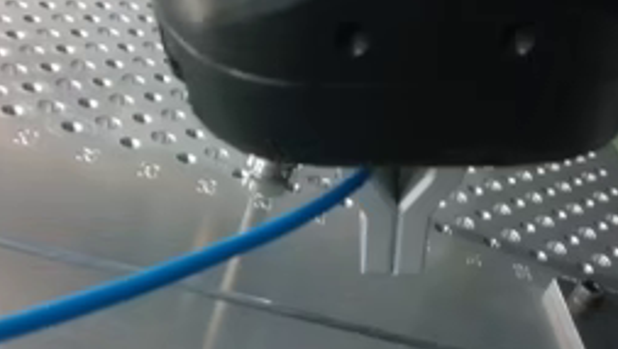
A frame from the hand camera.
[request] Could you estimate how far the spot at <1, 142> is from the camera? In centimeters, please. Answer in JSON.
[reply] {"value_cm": 24.3}
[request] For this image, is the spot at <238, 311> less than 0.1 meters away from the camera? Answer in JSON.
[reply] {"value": false}
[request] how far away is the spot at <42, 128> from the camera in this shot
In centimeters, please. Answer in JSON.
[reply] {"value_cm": 25.8}
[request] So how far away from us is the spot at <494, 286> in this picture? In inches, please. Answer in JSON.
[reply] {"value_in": 10.1}
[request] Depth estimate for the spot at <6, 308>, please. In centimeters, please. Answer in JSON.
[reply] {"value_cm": 18.3}
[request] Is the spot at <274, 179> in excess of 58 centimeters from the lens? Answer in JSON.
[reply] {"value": false}
